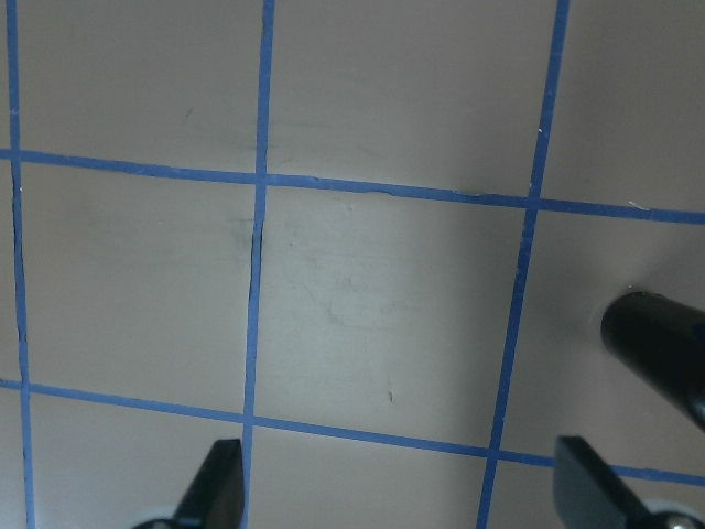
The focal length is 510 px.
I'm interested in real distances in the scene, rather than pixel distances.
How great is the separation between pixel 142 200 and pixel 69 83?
4.83 inches

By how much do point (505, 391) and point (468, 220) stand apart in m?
0.16

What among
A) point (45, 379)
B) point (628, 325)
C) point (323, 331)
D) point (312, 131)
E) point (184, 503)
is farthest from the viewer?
point (45, 379)

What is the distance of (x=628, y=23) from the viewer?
40.4 centimetres

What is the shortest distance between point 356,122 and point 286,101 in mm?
64

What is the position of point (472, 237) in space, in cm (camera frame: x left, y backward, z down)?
(-10.1, -44.9, -2.3)

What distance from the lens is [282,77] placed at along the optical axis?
17.38 inches

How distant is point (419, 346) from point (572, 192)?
19.0 centimetres

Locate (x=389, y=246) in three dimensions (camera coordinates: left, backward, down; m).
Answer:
(-0.029, -0.459, -0.016)

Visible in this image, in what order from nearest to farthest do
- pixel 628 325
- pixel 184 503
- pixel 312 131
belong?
pixel 184 503
pixel 628 325
pixel 312 131

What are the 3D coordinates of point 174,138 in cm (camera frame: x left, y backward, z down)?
(16.6, -46.2, -11.4)

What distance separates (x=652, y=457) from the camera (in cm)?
46.8

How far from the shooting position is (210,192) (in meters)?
0.47

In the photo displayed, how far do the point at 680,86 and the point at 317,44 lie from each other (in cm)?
29.8

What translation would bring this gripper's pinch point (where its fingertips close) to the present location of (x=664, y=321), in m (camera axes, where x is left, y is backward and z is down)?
(-0.210, -0.206, -0.017)

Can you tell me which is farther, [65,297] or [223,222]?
[65,297]

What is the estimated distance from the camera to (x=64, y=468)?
54.3cm

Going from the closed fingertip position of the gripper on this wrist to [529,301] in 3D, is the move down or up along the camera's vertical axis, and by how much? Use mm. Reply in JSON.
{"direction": "up", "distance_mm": 25}

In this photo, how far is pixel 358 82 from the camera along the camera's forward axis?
0.43 meters

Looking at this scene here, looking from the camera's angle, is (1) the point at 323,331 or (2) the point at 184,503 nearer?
(2) the point at 184,503

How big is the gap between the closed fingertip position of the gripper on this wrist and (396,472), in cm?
37.0

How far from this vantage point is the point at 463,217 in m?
0.45

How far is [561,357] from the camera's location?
0.46 m

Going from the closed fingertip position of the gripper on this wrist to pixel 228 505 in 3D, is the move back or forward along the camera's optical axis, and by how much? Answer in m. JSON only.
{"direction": "back", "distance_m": 0.030}

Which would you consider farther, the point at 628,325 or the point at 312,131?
the point at 312,131

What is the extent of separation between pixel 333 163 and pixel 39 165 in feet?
0.93

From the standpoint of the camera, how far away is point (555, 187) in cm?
43.3
